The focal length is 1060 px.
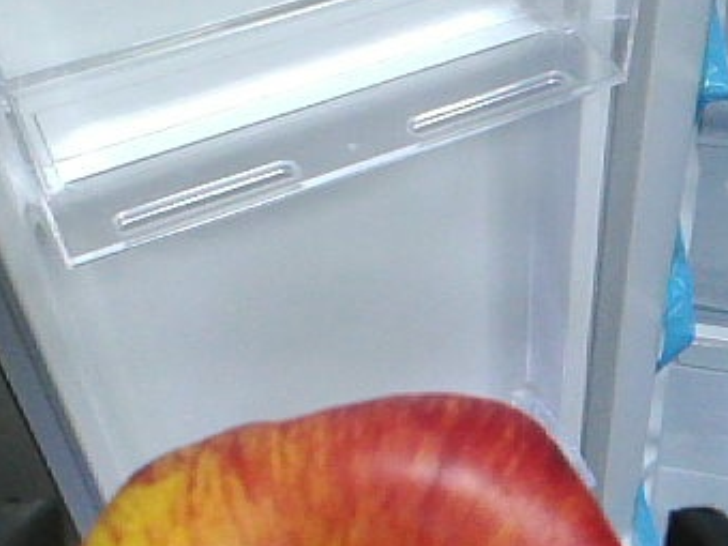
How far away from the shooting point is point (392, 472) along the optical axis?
9.6cm

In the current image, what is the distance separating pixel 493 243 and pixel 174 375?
0.206m

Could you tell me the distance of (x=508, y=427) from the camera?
0.336 ft

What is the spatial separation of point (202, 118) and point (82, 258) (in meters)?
0.089

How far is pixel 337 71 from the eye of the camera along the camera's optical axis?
500 millimetres

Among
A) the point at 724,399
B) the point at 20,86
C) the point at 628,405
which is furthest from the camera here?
the point at 724,399

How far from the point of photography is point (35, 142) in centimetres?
42.5

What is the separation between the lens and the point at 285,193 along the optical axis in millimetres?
454

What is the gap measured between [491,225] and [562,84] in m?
0.149

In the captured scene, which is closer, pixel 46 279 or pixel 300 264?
pixel 46 279

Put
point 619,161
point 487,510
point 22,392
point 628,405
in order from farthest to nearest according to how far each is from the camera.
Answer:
point 628,405 → point 619,161 → point 22,392 → point 487,510

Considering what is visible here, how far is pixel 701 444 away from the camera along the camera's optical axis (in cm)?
141.9

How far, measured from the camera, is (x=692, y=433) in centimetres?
141.4

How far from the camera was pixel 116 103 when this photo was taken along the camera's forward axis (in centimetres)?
45.6

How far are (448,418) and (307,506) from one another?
0.016 metres

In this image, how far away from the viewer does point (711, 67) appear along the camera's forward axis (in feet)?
2.666

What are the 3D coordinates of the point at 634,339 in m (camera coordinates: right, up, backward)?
(0.205, -0.051, -0.799)

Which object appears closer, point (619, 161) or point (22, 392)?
point (22, 392)

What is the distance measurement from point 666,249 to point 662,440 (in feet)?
2.281

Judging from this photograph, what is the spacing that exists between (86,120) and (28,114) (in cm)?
5.0

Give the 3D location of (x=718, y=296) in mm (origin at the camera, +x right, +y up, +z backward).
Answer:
(456, -31, -1363)

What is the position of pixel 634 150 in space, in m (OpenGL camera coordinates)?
(0.168, 0.076, -0.659)

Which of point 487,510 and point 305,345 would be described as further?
point 305,345
